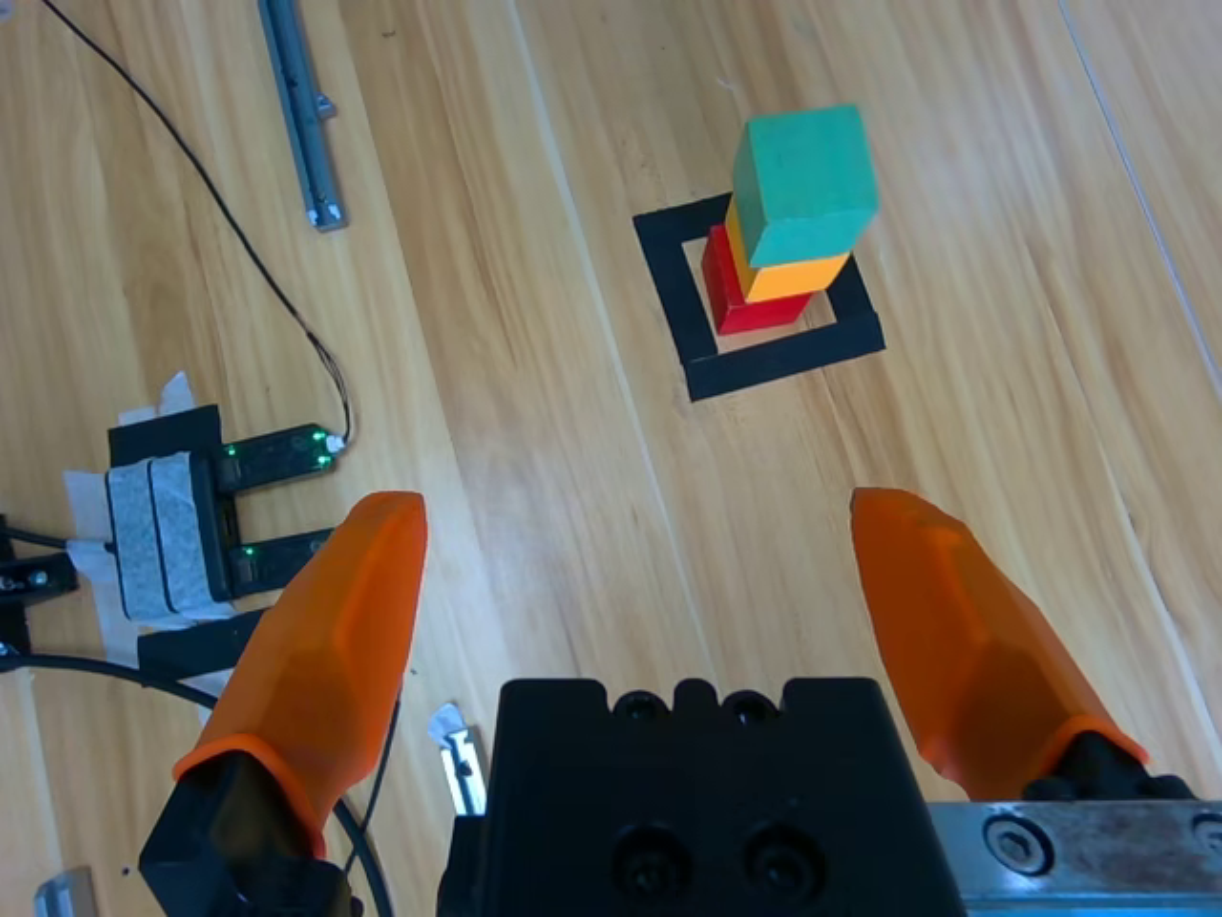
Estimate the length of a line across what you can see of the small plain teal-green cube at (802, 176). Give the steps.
Physical span ~ 5.4 cm
Endpoints: (793, 113), (815, 259)
Span in the image = sqrt((815 - 793)**2 + (259 - 113)**2) = 148 px
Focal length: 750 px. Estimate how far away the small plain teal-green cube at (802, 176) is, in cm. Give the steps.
Distance = focal length * physical span / span in the image = 750 * 5.4 / 148 = 27.4 cm
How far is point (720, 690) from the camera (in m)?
0.354
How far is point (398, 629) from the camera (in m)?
0.121
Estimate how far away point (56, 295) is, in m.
0.381
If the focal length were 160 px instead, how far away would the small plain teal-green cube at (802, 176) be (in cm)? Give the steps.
Distance = focal length * physical span / span in the image = 160 * 5.4 / 148 = 5.8 cm
